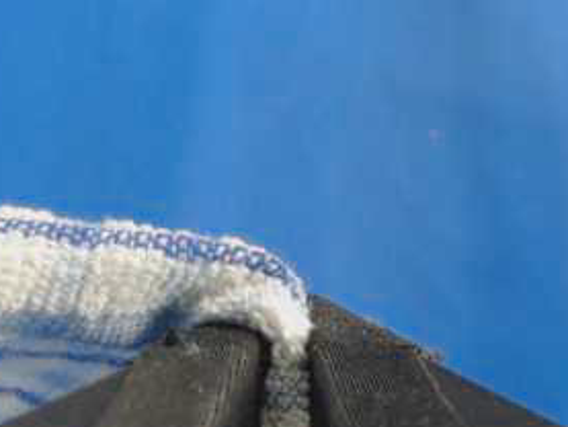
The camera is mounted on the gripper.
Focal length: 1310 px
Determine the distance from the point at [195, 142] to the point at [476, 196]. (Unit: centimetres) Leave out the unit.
8.7
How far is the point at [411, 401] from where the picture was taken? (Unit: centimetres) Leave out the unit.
11.3
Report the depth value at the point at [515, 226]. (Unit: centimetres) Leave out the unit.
38.4
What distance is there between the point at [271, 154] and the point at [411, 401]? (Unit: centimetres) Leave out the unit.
25.0
